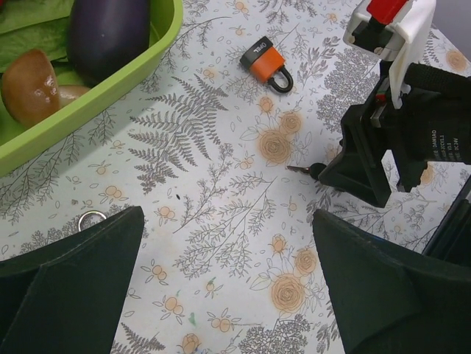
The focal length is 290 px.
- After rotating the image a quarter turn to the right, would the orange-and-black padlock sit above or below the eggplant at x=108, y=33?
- below
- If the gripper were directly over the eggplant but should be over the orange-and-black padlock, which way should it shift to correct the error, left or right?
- right
